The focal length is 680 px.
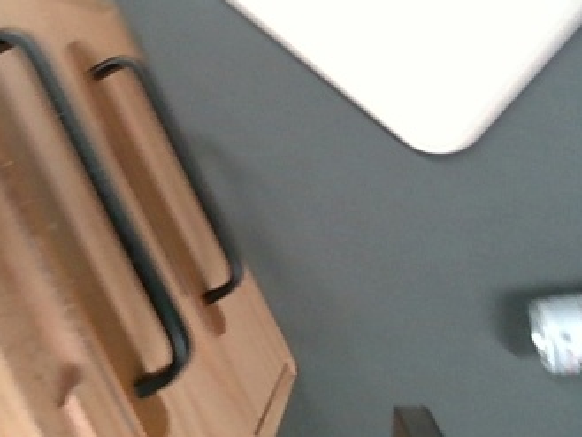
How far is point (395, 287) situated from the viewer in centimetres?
55.6

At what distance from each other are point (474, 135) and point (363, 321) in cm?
17.1

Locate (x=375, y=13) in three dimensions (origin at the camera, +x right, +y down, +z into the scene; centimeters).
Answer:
(6.4, -15.6, 51.8)

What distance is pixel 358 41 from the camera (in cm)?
52.3

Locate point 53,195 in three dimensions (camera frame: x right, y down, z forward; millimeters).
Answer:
(-107, -10, 299)

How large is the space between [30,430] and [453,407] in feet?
1.334

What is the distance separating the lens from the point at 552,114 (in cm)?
51.5

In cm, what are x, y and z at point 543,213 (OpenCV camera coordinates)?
(18.8, -0.5, 52.9)

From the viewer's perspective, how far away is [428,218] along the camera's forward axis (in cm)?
54.2

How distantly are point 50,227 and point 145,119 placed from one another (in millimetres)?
201

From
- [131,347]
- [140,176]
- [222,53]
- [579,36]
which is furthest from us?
[222,53]

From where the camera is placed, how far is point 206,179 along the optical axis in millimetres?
564

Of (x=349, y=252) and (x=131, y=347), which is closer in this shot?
(x=131, y=347)

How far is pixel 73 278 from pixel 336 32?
1.052ft

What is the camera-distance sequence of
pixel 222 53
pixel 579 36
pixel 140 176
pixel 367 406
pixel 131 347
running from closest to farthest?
pixel 131 347
pixel 140 176
pixel 579 36
pixel 222 53
pixel 367 406

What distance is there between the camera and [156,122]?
0.484 meters

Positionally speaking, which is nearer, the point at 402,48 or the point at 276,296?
the point at 402,48

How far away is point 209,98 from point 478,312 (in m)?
0.272

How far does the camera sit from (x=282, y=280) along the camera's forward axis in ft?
1.867

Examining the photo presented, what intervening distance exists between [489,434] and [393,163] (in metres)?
0.229

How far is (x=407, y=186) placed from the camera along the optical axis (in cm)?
54.0

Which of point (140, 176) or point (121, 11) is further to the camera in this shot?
point (121, 11)

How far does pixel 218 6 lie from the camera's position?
0.535 metres
